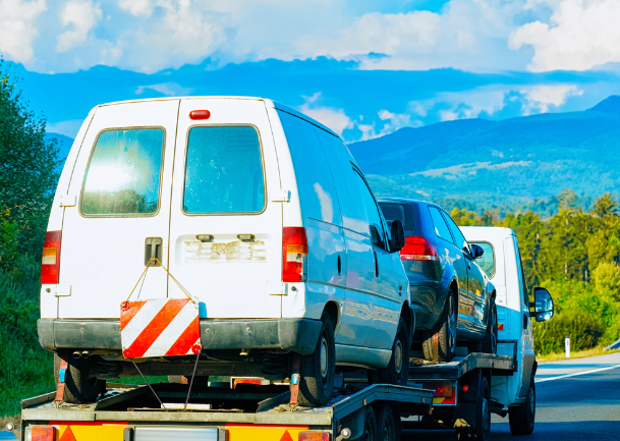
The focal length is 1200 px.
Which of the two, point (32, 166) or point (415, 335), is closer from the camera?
point (415, 335)

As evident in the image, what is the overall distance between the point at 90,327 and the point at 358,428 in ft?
6.66

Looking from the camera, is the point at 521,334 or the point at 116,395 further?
the point at 521,334

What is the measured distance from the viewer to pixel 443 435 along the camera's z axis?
14351mm

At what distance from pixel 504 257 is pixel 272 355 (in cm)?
718

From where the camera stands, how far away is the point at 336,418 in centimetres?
762

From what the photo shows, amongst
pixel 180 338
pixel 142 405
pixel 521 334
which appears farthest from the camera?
pixel 521 334

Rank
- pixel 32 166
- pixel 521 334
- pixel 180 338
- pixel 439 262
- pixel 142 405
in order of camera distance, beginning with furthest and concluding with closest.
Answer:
pixel 32 166 → pixel 521 334 → pixel 439 262 → pixel 142 405 → pixel 180 338

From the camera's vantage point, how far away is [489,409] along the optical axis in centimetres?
1243

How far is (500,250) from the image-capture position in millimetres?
14461

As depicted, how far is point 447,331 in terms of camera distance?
11391mm

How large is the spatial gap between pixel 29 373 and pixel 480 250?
13.7 metres

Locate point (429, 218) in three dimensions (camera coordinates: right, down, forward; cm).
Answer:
(115, -2, 1160)

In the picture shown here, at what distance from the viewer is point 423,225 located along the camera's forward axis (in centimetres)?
1141

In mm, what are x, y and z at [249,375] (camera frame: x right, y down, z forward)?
(-391, 1008, 7857)

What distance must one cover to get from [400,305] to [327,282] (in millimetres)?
2157

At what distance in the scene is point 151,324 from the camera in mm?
7492

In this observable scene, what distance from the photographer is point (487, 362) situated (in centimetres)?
1229

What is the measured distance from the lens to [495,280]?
1434 cm

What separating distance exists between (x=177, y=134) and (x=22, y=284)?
24829 millimetres

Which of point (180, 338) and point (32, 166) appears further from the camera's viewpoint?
point (32, 166)

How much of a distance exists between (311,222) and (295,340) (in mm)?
810

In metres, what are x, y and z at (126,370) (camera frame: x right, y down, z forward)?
(-1.23, 1.01, 8.13)
